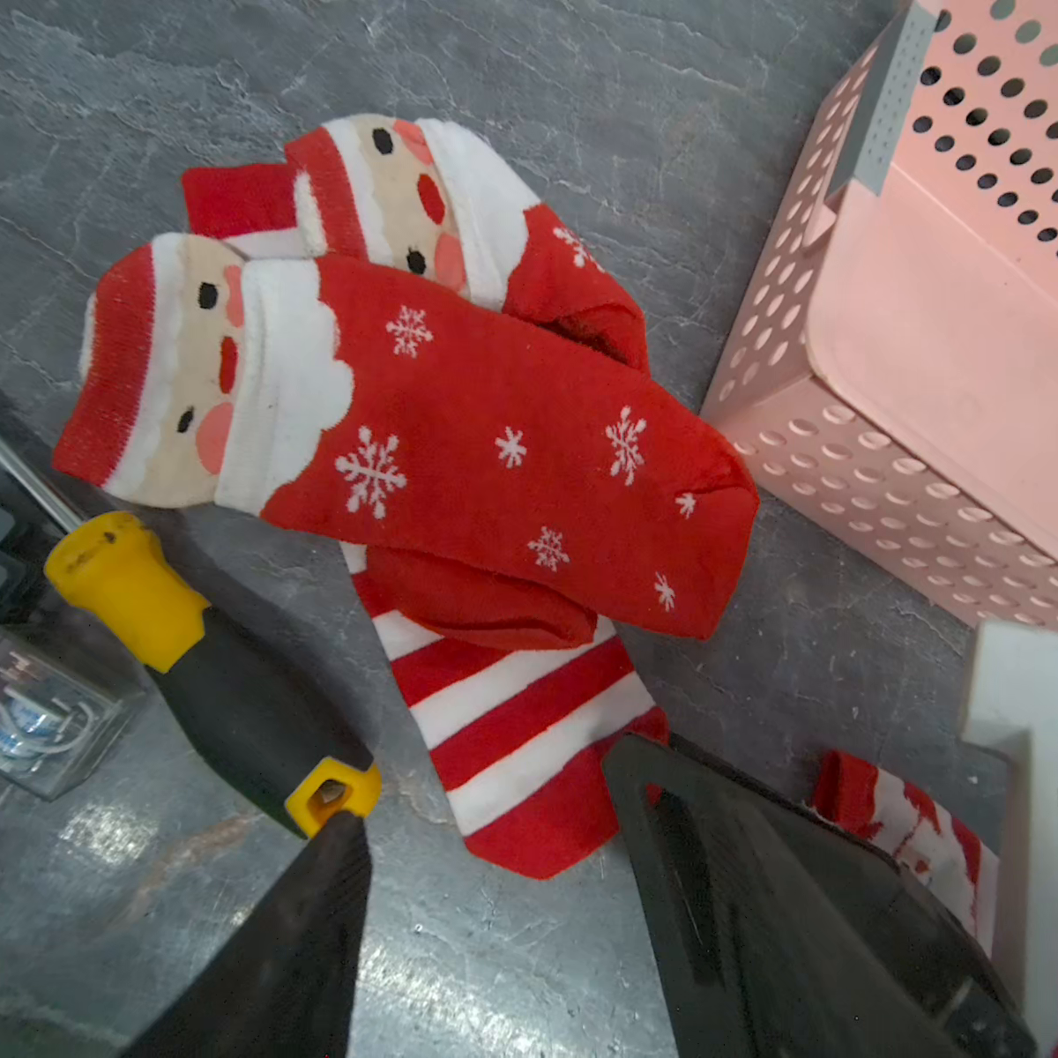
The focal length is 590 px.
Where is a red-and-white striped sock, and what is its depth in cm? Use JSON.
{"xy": [523, 718], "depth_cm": 20.2}
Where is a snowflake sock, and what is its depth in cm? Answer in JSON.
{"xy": [370, 431], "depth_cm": 17.6}
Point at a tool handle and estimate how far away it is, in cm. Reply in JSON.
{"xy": [271, 733], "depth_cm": 15.7}
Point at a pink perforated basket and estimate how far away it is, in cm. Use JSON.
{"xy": [1046, 343], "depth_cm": 31.9}
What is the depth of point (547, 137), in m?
0.246
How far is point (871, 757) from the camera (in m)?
0.250
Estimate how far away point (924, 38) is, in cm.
19.7
